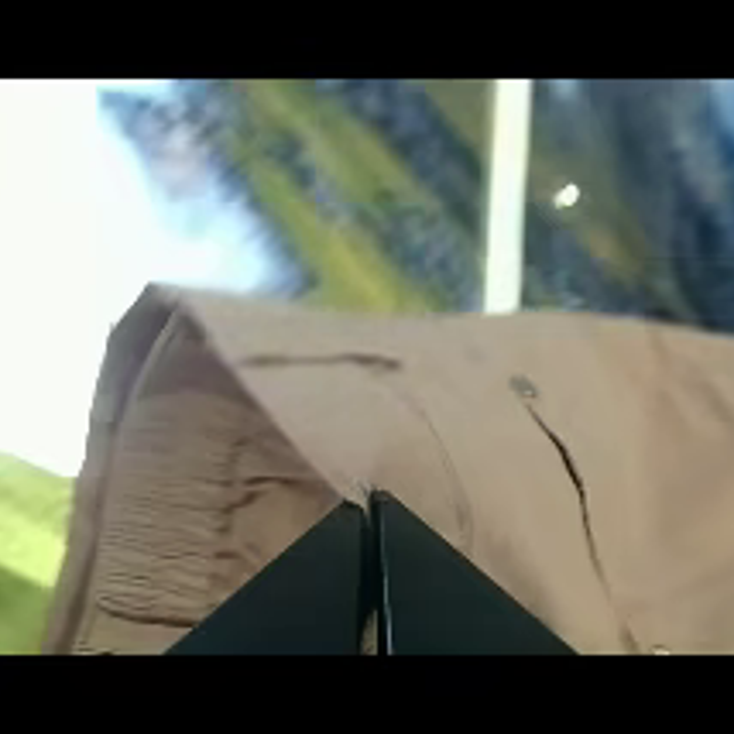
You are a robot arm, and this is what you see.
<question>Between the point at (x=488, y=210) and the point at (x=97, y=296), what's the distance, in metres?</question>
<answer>0.182m</answer>
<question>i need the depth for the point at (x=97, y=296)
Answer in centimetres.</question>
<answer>26.0cm</answer>
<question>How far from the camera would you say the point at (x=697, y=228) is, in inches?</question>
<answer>18.2in</answer>
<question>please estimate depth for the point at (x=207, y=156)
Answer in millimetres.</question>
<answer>288mm</answer>
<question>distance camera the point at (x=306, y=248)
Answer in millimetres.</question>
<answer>308mm</answer>
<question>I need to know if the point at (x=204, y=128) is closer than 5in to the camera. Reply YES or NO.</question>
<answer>NO</answer>
